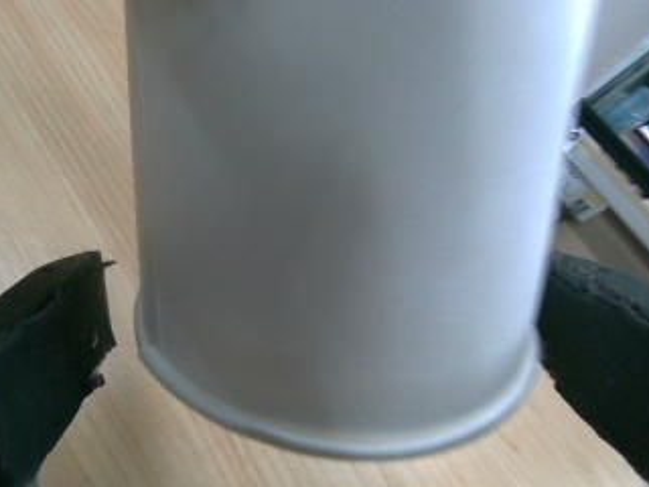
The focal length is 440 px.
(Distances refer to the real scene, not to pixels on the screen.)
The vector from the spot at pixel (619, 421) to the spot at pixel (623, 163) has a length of 112.7 cm.
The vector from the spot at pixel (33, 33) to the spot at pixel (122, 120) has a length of 6.0 cm.
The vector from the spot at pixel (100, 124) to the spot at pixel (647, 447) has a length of 21.5 cm.
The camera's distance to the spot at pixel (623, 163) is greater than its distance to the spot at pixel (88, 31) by 78.0 cm.
